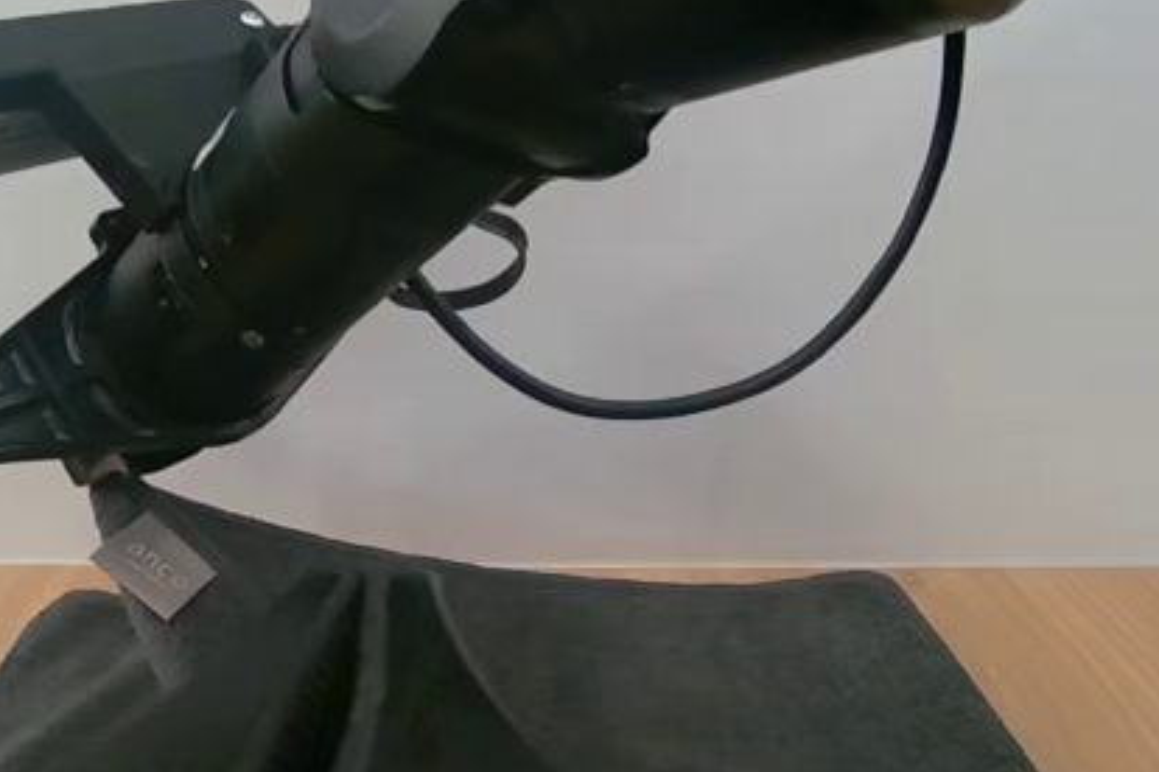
The small grey label near (146, 558) appears at a camera distance of 322 millimetres.
The width of the small grey label near (146, 558) is 21 millimetres.
The estimated length of the small grey label near (146, 558) is 29 millimetres.
